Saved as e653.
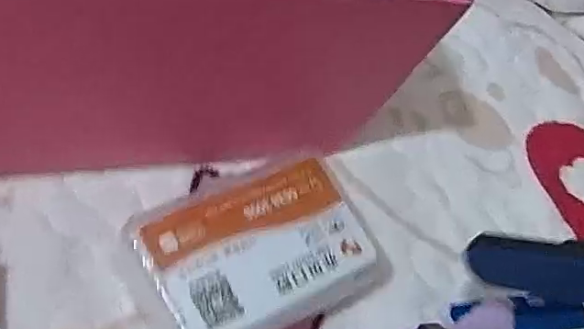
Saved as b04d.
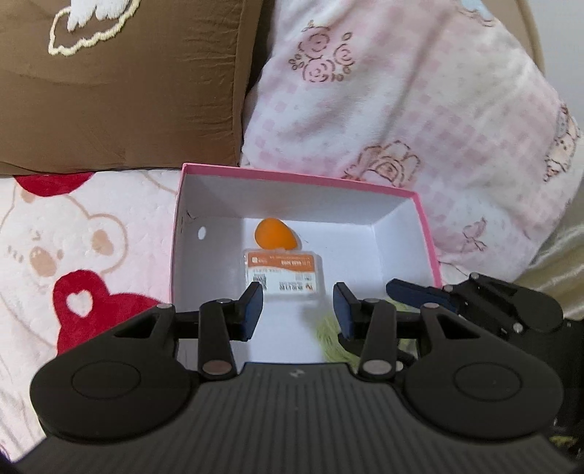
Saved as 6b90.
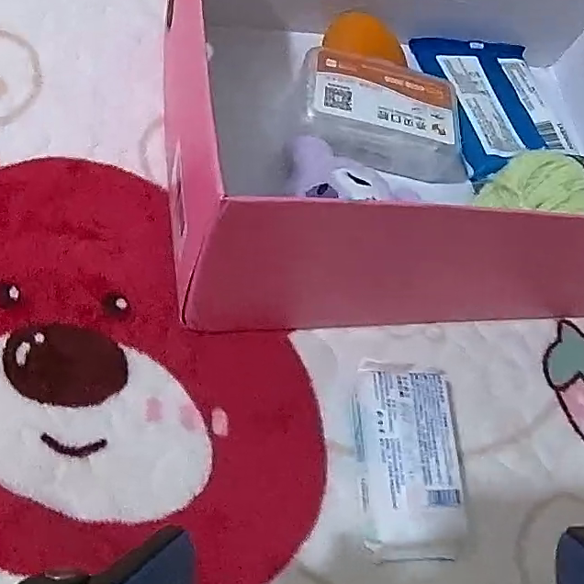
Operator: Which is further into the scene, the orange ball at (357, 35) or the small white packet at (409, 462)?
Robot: orange ball
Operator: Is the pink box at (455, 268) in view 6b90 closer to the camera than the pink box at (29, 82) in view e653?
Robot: no
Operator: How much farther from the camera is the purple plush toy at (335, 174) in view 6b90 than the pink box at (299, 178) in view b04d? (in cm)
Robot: 4.3
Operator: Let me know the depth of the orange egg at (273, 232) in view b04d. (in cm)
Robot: 32.0
